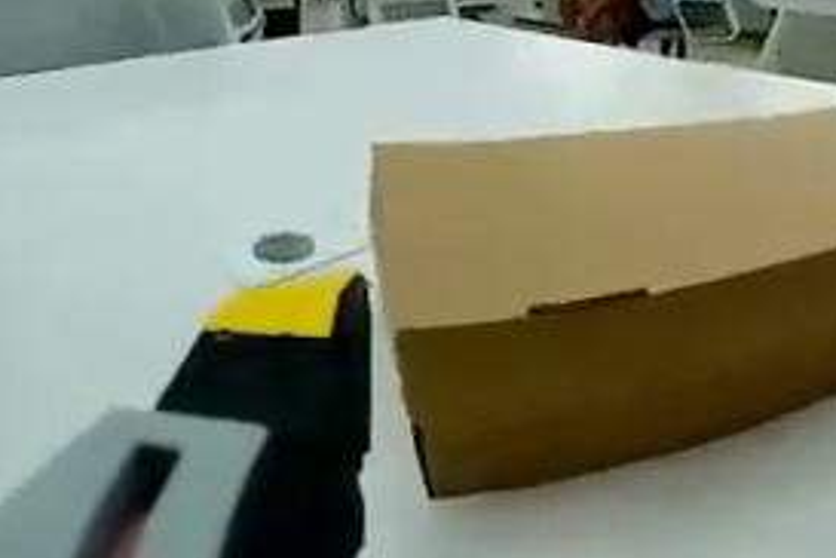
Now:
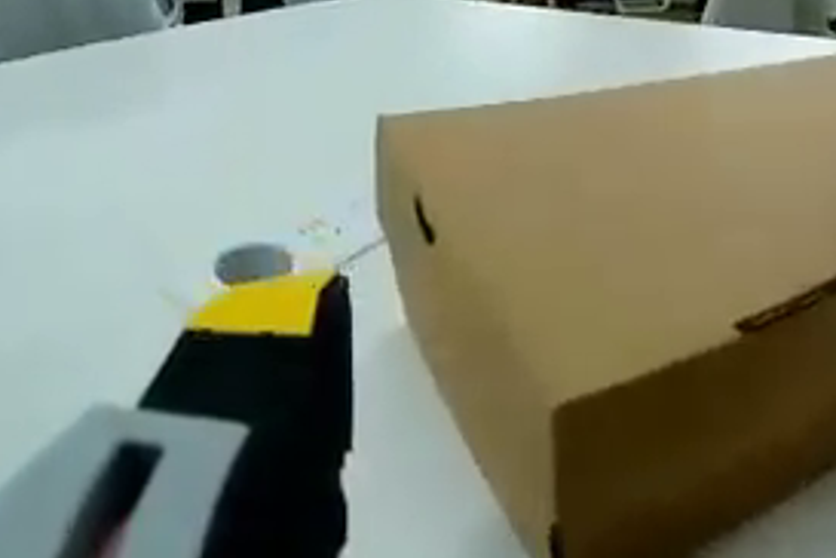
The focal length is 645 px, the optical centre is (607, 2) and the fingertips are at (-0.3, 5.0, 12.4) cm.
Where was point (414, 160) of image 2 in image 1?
[392, 178]
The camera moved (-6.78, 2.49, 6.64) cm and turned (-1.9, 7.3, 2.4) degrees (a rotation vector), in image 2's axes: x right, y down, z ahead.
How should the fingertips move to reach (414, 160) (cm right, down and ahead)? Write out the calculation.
Match in image 1: (392, 178)
Lens distortion: too large to triangulate
Depth ~ 18.8 cm
Right of the camera ~ -5.9 cm
Down from the camera ~ 4.9 cm
Offset = (right, down, depth) - fingertips = (-5.9, 4.9, 18.8) - (-0.3, 5.0, 12.4) = (-5.6, -0.1, 6.4) cm
Would closing now pinch that exact spot? no
